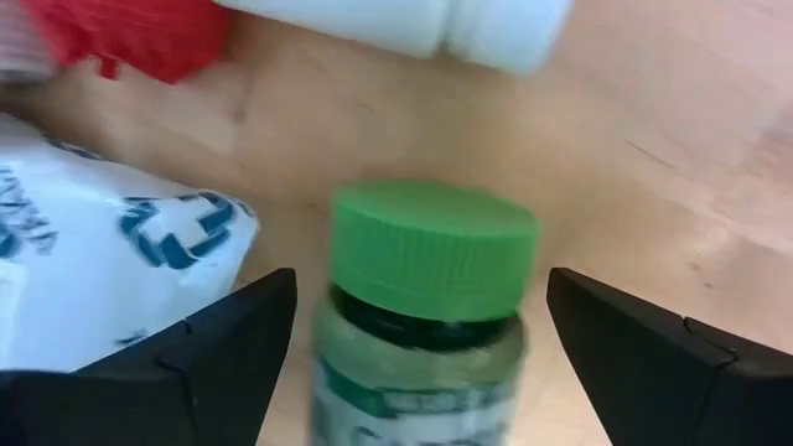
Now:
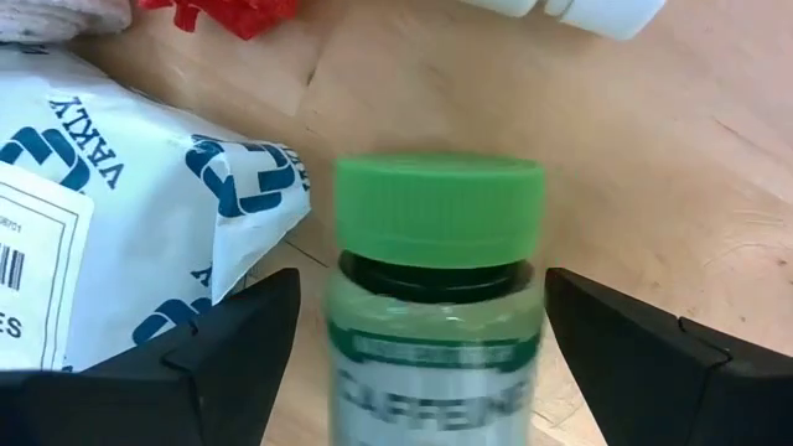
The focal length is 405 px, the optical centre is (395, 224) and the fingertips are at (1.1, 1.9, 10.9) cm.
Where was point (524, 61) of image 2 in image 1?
[448, 95]
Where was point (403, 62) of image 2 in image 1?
[333, 99]
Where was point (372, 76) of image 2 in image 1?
[302, 112]
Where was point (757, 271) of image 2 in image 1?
[676, 275]
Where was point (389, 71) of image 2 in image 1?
[319, 107]
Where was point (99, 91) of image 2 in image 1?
[30, 156]
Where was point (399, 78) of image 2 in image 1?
[330, 114]
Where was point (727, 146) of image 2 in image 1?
[642, 165]
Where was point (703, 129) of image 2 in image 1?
[622, 152]
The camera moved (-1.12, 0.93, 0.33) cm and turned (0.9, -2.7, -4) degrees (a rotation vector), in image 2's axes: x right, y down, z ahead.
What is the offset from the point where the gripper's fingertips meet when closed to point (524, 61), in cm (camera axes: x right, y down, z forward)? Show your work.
Match in image 1: (448, 95)
Lens distortion: small
With the camera's turn undone = (448, 95) rotated by (-0.9, 2.7, 4) degrees = (476, 106)
Disparity in x = 476 - 524 = -48 px
Pixels from centre = 476 - 395 = 81 px
Depth = (focal length * move right - pixels from centre * move ahead) / disparity = (405 * (-1.12) - 81 * 0.33) / (-48) = (-453.6 - 26.73) / (-48) = -480.33 / (-48) = 10.0 cm
Right of the camera = (x - centre x) * depth / focal length = (524 - 395) * 10.0 / 405 = 3.2 cm
Down from the camera = (y - centre y) * depth / focal length = (61 - 224) * 10.0 / 405 = -4.0 cm
From the fingertips = (right, down, depth) - fingertips = (3.2, -4.0, 10.0) - (1.1, 1.9, 10.9) = (2.1, -5.9, -0.9) cm
Between the fingers? no
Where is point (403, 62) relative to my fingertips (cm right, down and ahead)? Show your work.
Match in image 1: (333, 99)
Lens distortion: small
With the camera's turn undone = (333, 99) rotated by (-0.9, 2.7, 4) degrees = (361, 103)
Disparity in x = 361 - 403 = -42 px
Pixels from centre = 361 - 395 = -34 px
Depth = (focal length * move right - pixels from centre * move ahead) / disparity = (405 * (-1.12) - (-34) * 0.33) / (-42) = (-453.6 - (-11.22)) / (-42) = -442.38 / (-42) = 10.5 cm
Right of the camera = (x - centre x) * depth / focal length = (403 - 395) * 10.5 / 405 = 0.2 cm
Down from the camera = (y - centre y) * depth / focal length = (62 - 224) * 10.5 / 405 = -4.2 cm
From the fingertips = (right, down, depth) - fingertips = (0.2, -4.2, 10.5) - (1.1, 1.9, 10.9) = (-0.9, -6.1, -0.4) cm
Between the fingers? no
